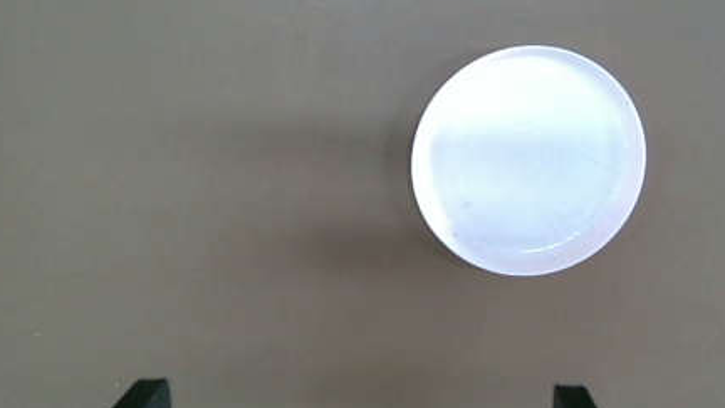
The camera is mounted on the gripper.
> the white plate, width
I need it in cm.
~18.5 cm
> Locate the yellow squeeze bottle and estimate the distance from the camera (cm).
not found
